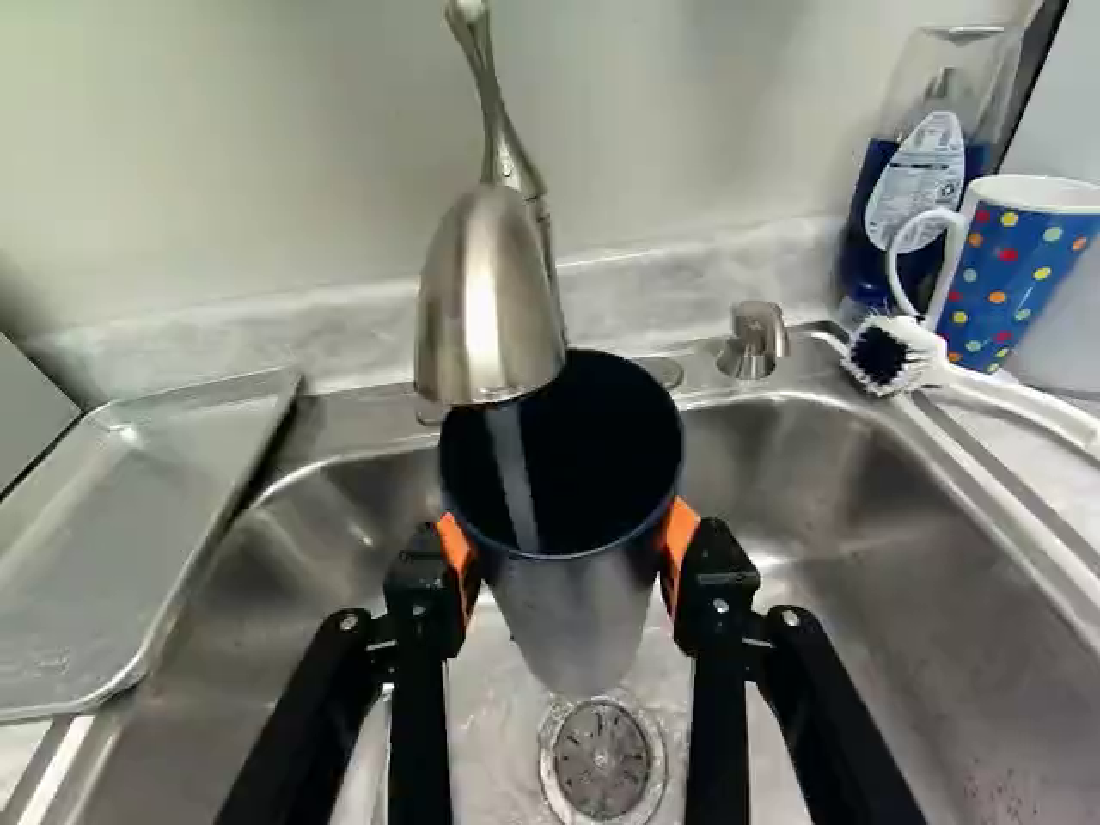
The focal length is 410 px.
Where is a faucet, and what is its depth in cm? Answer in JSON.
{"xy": [765, 318], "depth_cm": 34.0}
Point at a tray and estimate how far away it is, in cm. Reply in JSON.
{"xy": [109, 525], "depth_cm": 34.4}
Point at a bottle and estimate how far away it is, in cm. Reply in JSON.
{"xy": [937, 136], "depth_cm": 30.8}
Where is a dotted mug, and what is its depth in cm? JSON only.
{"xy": [1021, 231], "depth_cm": 27.1}
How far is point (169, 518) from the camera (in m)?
0.337
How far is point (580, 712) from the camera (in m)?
0.395
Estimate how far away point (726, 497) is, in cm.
43.6
